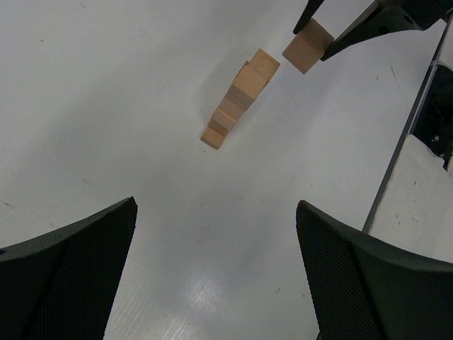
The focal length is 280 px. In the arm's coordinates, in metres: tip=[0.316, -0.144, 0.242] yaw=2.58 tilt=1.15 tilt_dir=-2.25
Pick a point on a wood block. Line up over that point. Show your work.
Wood block: at (308, 45)
Where the gripper would land: (178, 227)
Error right in the image ~ 0.091 m
Error up in the image ~ 0.150 m
Image right, in the arm's axes = (cos(yaw), sin(yaw)) = (cos(2.58), sin(2.58)) = (-0.846, 0.533)
Image up, in the arm's axes = (-sin(yaw), cos(yaw)) = (-0.533, -0.846)
Move = error right * image right + error up * image up = 0.091 * (-0.846, 0.533) + 0.150 * (-0.533, -0.846) = (-0.157, -0.078) m
Goal = tip + move = (0.316, -0.144) + (-0.157, -0.078) = (0.159, -0.222) m
Length of the move = sqrt((-0.157)**2 + (-0.078)**2) = 0.175 m
Already lined up (within 0.02 m)? 0.175 >= 0.02, so no
